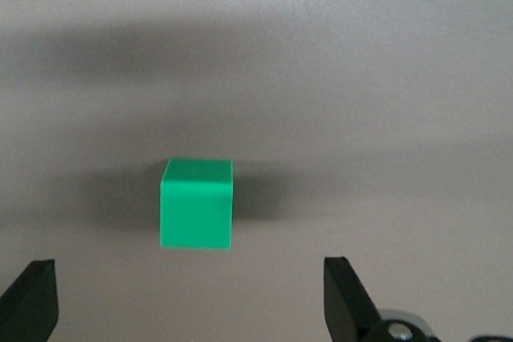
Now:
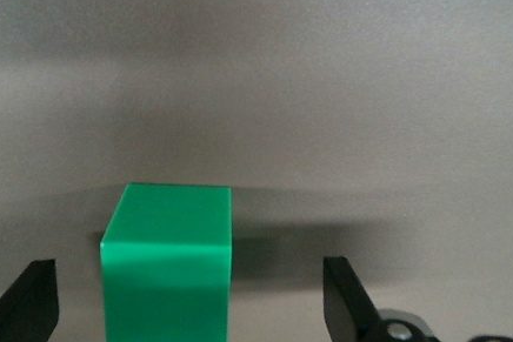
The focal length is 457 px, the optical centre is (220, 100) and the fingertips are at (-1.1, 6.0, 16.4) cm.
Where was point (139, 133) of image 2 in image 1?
[176, 127]
